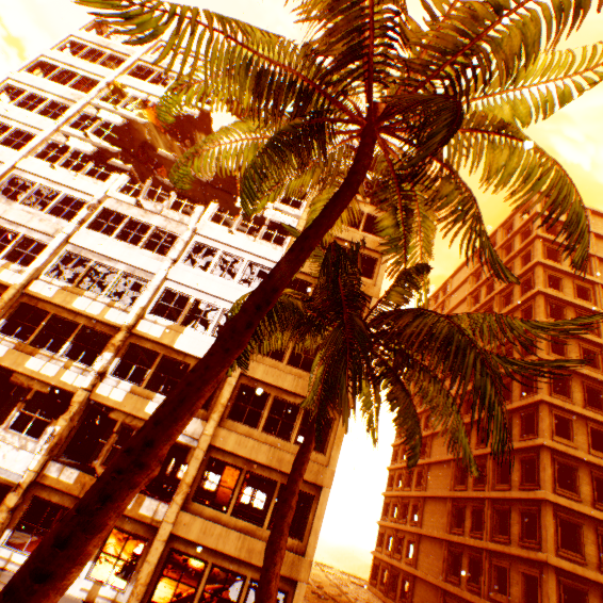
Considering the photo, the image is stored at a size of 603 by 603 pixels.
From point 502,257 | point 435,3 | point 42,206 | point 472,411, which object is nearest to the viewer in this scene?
point 472,411

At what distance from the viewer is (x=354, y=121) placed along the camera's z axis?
562cm

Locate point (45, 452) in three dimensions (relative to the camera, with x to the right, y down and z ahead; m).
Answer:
(-8.99, 5.31, 11.70)

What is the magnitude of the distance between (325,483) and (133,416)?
25.6ft

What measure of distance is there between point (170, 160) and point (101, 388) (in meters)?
14.6

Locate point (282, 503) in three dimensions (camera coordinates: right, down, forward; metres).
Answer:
(-0.24, 2.63, 4.32)

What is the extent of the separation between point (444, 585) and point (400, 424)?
28.1 m

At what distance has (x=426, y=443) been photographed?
35.2m

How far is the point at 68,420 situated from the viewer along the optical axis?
40.3ft

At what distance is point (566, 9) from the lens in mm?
3457

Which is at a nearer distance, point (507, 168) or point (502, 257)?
point (507, 168)

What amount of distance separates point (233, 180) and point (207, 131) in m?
8.95

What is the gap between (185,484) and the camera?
11931 mm

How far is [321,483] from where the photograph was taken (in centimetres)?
1270

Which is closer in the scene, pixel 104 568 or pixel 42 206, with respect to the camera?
pixel 104 568

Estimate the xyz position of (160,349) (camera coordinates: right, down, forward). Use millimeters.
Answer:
(-6002, 2095, 14382)

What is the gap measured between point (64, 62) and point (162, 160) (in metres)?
9.31

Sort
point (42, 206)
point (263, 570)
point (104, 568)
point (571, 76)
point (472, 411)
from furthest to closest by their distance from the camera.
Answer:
point (42, 206)
point (104, 568)
point (571, 76)
point (263, 570)
point (472, 411)

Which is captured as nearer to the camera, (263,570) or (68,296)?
(263,570)

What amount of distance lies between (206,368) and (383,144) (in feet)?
15.6

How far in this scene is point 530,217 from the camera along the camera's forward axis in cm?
3192

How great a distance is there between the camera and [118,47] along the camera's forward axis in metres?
24.2

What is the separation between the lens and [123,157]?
23789 mm
